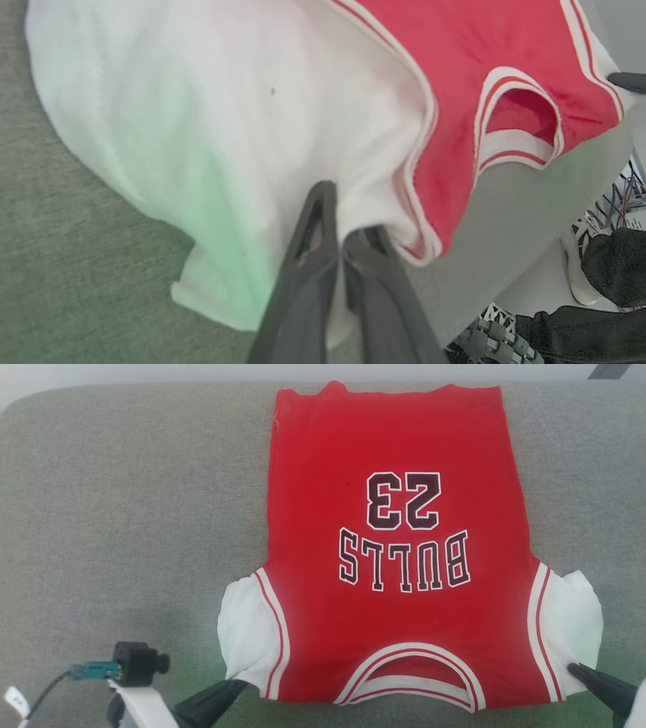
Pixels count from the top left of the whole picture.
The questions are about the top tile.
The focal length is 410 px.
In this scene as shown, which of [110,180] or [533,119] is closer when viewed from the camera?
[110,180]

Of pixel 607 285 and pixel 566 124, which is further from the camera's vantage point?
pixel 607 285

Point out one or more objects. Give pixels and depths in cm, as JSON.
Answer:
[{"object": "shirt", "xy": [477, 35], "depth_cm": 22.3}]

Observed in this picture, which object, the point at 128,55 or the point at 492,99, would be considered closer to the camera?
the point at 128,55

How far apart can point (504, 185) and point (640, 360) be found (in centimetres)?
48.8

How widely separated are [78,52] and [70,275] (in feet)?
0.212

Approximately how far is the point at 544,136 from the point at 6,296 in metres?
0.292

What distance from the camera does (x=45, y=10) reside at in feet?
0.358

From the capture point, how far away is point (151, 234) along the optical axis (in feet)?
0.462

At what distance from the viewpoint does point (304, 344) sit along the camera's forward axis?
0.066 meters

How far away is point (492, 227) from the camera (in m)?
0.266

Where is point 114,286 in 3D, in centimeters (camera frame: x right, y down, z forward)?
(-6.4, 3.2, 13.4)

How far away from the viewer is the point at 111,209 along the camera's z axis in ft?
0.439

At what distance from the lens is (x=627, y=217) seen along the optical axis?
46.67 inches

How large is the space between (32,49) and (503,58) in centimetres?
22.7

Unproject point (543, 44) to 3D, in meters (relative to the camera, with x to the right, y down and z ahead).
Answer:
(0.154, -0.096, 0.275)

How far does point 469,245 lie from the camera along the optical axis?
24.9 cm

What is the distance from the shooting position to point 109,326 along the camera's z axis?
0.437 feet
